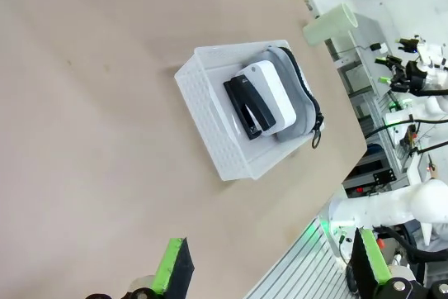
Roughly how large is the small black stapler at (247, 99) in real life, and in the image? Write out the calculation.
True span ≈ 10.9 cm
Edges: (236, 77), (262, 130)
Span in pixels = √((262 − 236)² + (130 − 77)²) = 59 px
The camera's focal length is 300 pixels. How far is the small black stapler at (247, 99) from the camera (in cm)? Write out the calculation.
Depth = focal length × true span ÷ span in pixels = 300 × 10.9 ÷ 59 = 55.4 cm
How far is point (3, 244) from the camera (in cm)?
23.3
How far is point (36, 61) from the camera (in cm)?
30.6
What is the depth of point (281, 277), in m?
0.742
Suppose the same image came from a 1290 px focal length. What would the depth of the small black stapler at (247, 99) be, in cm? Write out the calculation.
Depth = focal length × true span ÷ span in pixels = 1290 × 10.9 ÷ 59 = 238.3 cm
